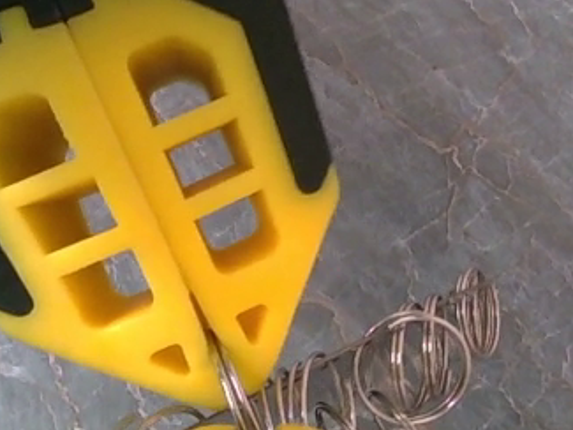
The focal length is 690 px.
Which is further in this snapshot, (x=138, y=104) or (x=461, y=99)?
(x=461, y=99)

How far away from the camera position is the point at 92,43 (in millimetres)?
84

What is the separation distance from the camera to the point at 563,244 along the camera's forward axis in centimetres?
29.1

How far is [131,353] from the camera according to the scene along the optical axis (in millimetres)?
100

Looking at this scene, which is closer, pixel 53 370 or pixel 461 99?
pixel 53 370

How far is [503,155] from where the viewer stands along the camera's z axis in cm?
31.1

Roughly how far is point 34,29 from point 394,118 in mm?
250

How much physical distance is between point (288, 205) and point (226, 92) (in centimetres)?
1.9

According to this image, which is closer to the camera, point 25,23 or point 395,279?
point 25,23

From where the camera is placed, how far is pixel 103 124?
87 millimetres

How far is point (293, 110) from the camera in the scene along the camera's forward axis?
9.4cm

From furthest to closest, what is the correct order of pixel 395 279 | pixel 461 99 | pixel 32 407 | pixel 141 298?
pixel 461 99, pixel 395 279, pixel 32 407, pixel 141 298

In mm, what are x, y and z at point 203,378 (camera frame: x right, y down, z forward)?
(-13, 25, 104)

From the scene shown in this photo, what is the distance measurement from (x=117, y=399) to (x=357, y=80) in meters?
0.180

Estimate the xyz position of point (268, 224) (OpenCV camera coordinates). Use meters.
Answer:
(-0.003, 0.001, 0.102)

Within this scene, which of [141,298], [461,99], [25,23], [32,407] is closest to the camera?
[25,23]

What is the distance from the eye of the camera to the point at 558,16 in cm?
35.6

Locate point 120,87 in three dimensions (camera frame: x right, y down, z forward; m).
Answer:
(-0.021, -0.016, 0.086)

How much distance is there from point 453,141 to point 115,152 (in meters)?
0.247

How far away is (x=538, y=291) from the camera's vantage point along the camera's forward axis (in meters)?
0.280

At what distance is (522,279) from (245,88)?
0.220 metres

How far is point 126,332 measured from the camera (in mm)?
98
